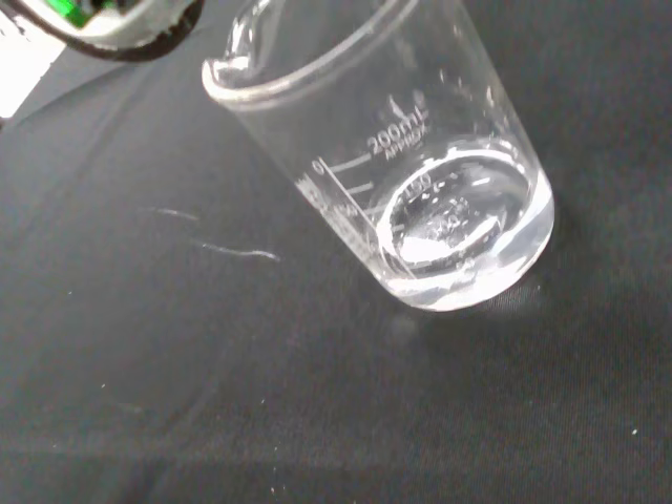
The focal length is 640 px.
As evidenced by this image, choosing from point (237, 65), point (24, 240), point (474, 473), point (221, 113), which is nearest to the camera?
point (474, 473)

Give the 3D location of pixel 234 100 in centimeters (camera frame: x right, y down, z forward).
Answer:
(-2.5, -3.7, 15.6)

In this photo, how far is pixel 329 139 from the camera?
16.5 centimetres

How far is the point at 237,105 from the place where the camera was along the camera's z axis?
157 mm

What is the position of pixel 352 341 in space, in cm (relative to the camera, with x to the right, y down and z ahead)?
(0.5, 3.1, 22.5)

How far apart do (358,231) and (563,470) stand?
0.085 metres

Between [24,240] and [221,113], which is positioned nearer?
[221,113]

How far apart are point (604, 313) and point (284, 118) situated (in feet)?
0.338

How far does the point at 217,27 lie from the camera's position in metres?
0.513

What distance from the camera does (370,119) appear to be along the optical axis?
16.0 cm

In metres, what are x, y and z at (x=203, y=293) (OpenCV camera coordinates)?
(-0.062, 0.019, 0.294)

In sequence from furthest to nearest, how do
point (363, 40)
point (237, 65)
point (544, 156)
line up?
1. point (544, 156)
2. point (237, 65)
3. point (363, 40)

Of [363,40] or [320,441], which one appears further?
[320,441]

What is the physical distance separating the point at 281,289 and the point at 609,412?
0.457ft

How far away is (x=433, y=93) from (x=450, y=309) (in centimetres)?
7.7

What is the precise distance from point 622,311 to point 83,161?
0.424m

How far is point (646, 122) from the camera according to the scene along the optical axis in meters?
0.216

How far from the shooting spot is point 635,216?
0.639 ft

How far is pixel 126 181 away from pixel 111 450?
213 mm

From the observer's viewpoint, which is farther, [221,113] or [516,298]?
[221,113]

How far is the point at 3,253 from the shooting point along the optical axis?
1.517ft

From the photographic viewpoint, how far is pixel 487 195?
0.186 meters

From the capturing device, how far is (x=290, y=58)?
20.2cm
